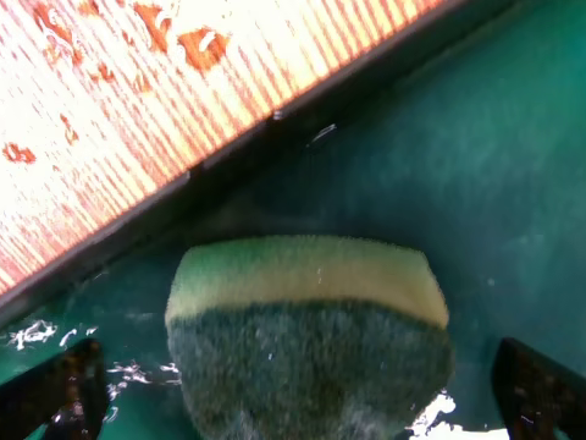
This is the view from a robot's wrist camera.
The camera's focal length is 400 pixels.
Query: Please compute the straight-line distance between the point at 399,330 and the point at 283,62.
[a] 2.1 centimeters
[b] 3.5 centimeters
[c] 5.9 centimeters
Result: [c] 5.9 centimeters
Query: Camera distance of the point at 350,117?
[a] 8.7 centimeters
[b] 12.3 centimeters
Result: [a] 8.7 centimeters
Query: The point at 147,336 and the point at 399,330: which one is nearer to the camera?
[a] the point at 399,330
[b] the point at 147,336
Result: [a] the point at 399,330
